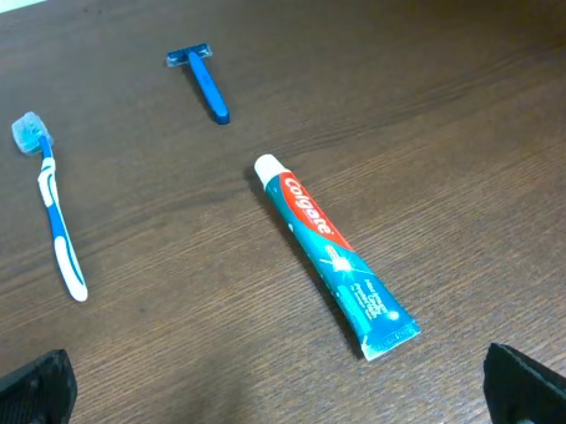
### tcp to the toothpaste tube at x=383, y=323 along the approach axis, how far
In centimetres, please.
The toothpaste tube at x=383, y=323: 9.7 centimetres.

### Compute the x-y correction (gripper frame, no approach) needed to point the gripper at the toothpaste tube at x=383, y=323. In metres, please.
The gripper should go 0.060 metres to the right and 0.063 metres down.

